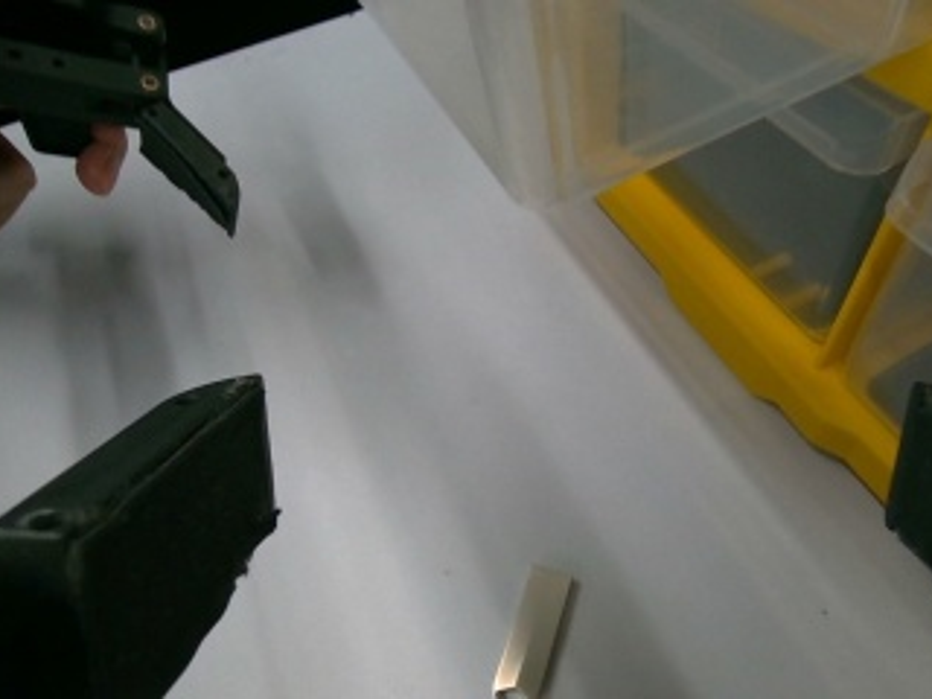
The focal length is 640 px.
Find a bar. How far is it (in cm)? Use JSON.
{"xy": [534, 650], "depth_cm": 17.0}
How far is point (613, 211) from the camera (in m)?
0.251
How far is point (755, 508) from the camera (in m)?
0.189
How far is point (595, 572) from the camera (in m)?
0.183
